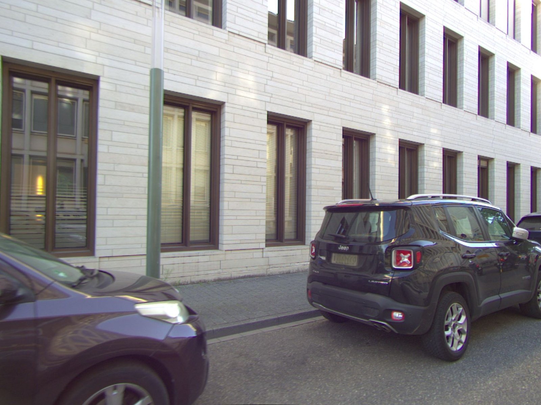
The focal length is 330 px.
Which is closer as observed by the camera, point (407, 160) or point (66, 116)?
point (66, 116)

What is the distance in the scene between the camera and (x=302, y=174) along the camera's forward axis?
27.9 ft

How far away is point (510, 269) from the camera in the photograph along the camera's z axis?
4.32 meters

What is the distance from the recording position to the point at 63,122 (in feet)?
32.8

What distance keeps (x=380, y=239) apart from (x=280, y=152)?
503cm

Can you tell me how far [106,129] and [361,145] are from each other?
6940mm

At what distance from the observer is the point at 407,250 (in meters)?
3.48

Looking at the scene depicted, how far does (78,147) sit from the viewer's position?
10244 millimetres

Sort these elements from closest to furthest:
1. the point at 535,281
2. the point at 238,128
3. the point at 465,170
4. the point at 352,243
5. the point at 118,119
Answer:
the point at 352,243, the point at 535,281, the point at 118,119, the point at 238,128, the point at 465,170

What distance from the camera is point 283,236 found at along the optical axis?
8.29 metres

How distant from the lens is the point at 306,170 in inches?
331

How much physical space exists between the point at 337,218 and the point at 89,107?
4771 mm

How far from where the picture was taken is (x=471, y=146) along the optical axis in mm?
12819

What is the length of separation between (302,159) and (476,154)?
350 inches

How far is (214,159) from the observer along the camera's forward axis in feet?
23.4

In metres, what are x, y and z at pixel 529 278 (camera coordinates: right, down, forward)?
(3.64, 1.03, 4.77)

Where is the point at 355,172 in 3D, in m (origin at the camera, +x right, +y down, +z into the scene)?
(2.57, -0.85, 10.07)

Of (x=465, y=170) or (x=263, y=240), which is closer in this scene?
(x=263, y=240)

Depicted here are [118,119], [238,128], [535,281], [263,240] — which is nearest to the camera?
[535,281]

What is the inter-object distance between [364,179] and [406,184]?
2.48 m

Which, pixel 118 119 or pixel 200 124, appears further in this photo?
pixel 200 124

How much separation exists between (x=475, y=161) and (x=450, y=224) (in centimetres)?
1159

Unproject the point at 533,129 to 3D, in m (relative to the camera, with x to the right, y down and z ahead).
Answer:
(12.82, -3.44, 16.57)
